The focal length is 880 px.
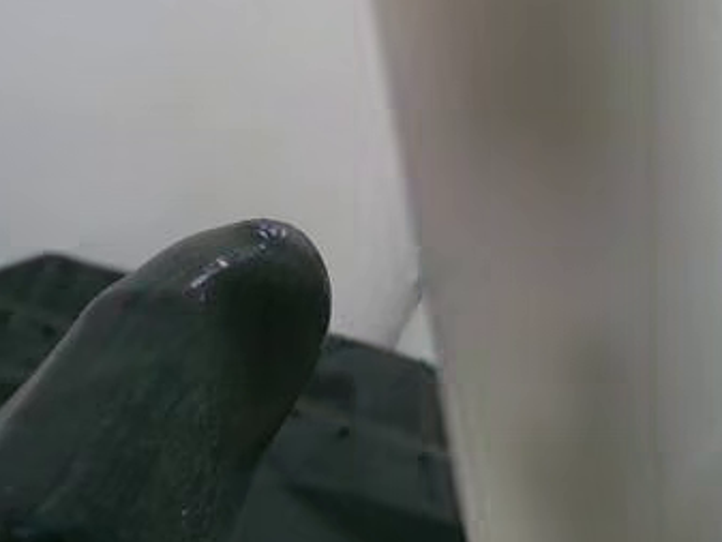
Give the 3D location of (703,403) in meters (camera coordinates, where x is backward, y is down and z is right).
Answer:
(-0.092, 0.015, 0.037)

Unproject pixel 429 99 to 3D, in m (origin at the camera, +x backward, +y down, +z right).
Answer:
(-0.080, -0.016, 0.006)

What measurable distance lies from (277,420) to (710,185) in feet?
0.16

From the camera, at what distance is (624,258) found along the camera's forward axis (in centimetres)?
8.3

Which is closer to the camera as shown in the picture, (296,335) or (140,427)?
(140,427)

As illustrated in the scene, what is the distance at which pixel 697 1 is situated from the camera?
0.07 m

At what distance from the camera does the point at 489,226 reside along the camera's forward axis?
3.28 inches

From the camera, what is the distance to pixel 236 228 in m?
0.10

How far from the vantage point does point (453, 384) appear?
0.323 ft

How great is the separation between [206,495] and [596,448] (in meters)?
0.04

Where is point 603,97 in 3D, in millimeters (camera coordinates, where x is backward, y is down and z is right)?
(-74, -15, 22)

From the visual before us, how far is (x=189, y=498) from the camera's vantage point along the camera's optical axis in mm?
69

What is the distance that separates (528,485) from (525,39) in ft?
0.16

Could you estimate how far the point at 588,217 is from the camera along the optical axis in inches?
3.20

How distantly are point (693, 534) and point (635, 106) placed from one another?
5.5cm

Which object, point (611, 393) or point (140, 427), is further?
point (611, 393)

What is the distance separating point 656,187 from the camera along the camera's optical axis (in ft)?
0.26

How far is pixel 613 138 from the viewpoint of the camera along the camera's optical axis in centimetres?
7.7

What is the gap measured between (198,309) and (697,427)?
0.179ft

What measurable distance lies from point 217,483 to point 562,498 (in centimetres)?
4.1
